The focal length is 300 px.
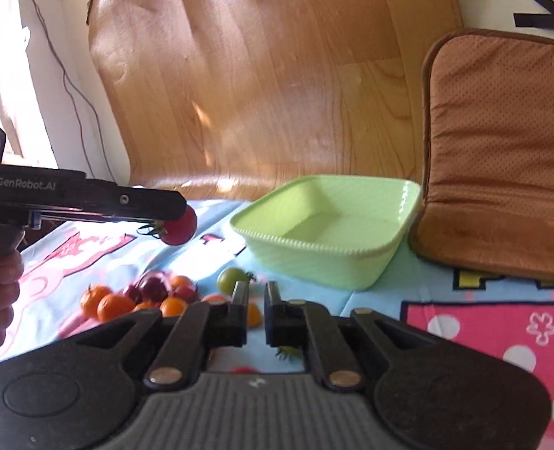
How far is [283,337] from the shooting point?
9.7cm

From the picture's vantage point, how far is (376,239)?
32.8 centimetres

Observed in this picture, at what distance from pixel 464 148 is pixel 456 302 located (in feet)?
0.681

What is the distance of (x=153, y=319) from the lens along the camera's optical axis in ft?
0.268

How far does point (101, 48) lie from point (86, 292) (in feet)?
1.990

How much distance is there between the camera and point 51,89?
60.7 cm

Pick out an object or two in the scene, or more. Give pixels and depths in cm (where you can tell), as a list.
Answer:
- brown seat cushion [506, 151]: 28.9 cm
- basket [323, 249]: 23.2 cm
- blue cartoon mat [486, 322]: 18.4 cm
- red tomato [242, 370]
- green tomato [230, 278]

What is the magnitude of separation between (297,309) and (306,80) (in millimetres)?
368

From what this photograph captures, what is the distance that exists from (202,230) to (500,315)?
381 millimetres

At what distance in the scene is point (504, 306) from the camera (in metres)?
0.190

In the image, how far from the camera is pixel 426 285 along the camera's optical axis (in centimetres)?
24.2

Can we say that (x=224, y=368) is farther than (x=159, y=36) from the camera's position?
No

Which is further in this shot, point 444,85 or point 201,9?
point 201,9

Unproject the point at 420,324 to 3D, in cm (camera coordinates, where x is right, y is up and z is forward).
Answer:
(11.1, -7.6, 20.6)

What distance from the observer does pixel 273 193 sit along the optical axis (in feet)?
1.233

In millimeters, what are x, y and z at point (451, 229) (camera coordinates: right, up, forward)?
(193, -6, 295)

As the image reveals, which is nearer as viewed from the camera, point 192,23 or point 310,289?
point 310,289

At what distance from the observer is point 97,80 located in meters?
0.629
